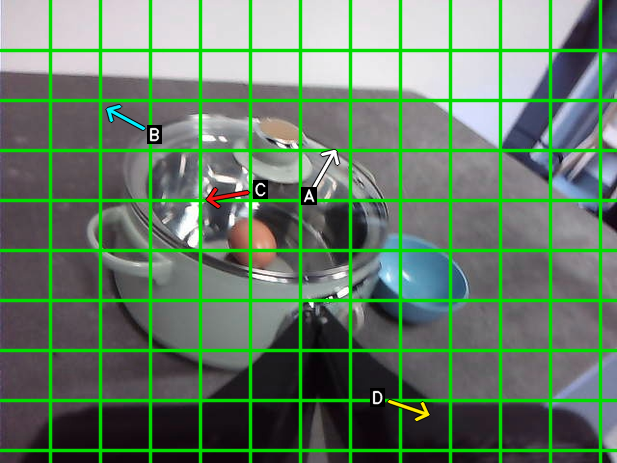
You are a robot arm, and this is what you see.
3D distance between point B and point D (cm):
72.6
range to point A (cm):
48.7
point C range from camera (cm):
45.8
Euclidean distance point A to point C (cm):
14.6
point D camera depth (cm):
5.6
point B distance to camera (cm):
66.8
